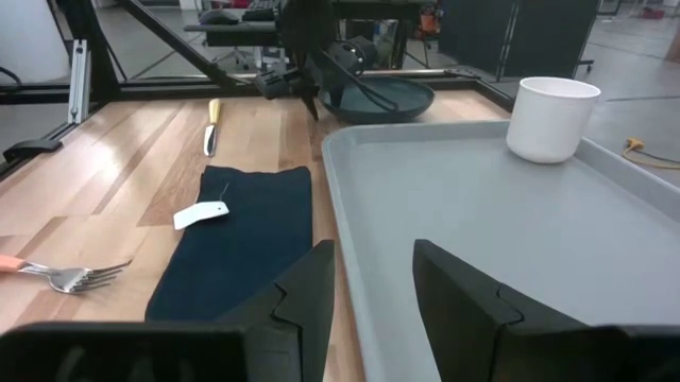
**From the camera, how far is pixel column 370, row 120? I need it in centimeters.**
52.9 centimeters

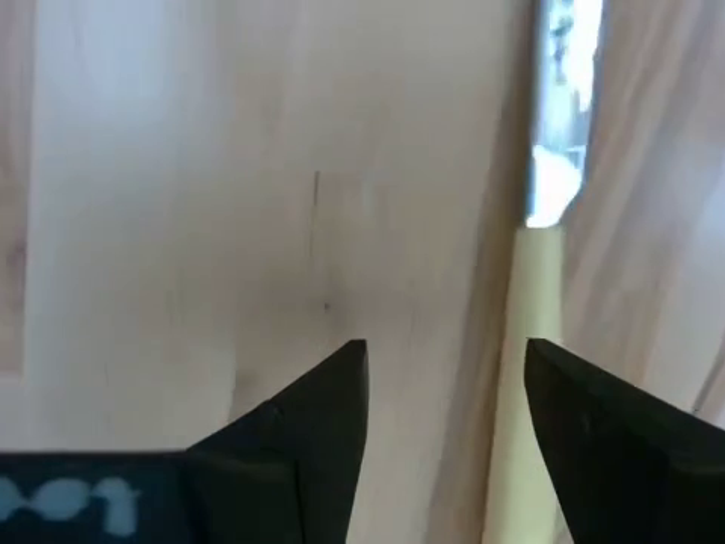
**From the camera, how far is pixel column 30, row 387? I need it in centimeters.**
11.0 centimeters

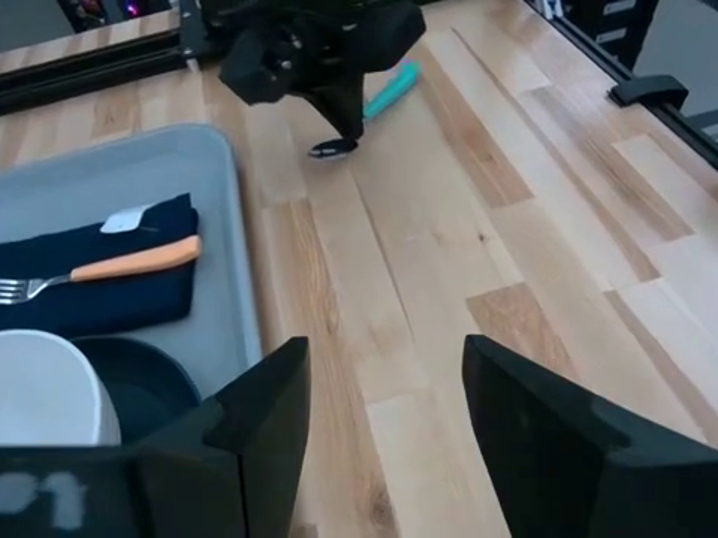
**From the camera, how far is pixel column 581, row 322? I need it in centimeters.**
32.7 centimeters

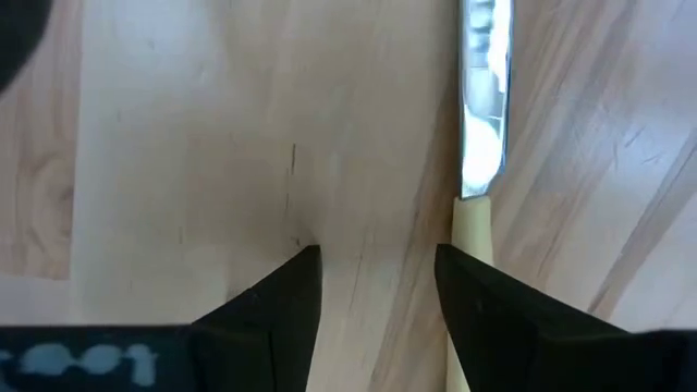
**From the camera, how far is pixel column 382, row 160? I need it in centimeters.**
10.5 centimeters

